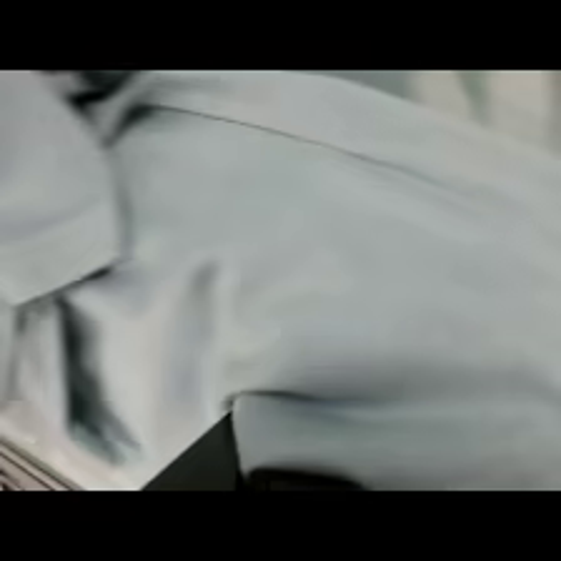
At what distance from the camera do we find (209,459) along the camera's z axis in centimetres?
14.8

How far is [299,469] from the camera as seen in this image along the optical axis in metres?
0.14

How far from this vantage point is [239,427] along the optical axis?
17.6cm
